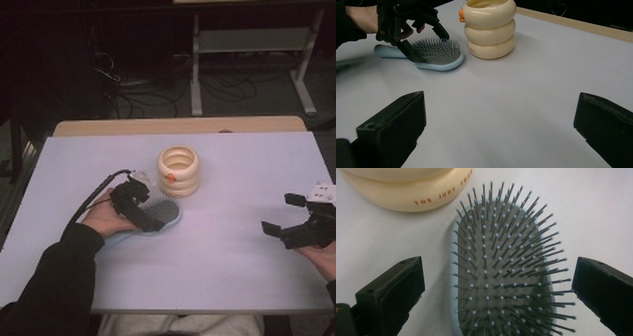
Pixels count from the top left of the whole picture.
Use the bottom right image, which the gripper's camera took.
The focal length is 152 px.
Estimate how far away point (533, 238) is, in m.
0.107
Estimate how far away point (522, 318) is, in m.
0.088
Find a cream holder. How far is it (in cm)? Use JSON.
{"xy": [406, 189], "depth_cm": 9.7}
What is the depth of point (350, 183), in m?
0.104
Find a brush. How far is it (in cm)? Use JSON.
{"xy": [504, 273], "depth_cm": 9.6}
